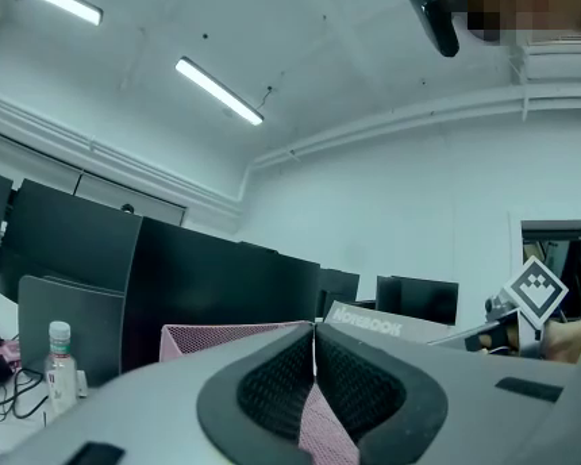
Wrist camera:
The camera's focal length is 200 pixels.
Q1. I need to know if the surface at (x=337, y=100) is closer than 20 ft to the camera. Answer yes or no.
A1. Yes.

Q2. Depth estimate for the surface at (x=299, y=37), please. [feet] Leave out the unit.
A2. 5.4

Q3. Depth-wise, which is further back, the surface at (x=179, y=323) or the surface at (x=183, y=342)?
A3. surface at (x=179, y=323)

Q4. Compute the depth of the surface at (x=291, y=198) in camera coordinates. [feet] Leave out the unit.
A4. 10.5

Q5. From this vantage point, how far off is the surface at (x=156, y=184)? [feet] Leave out the unit.
A5. 8.9

